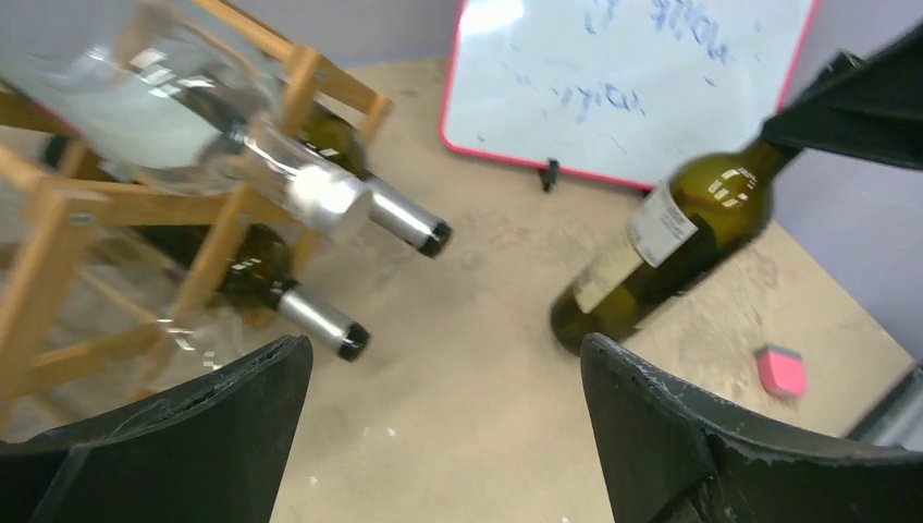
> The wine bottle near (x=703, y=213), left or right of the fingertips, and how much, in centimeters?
16.4 cm right
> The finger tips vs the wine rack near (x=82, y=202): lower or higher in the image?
lower
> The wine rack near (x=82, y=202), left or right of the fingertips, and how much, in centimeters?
15.7 cm left
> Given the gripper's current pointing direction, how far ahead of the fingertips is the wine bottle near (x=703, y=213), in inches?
6.0 in
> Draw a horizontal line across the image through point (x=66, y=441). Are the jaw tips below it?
no
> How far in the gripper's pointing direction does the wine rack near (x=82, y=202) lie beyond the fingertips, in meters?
0.072 m
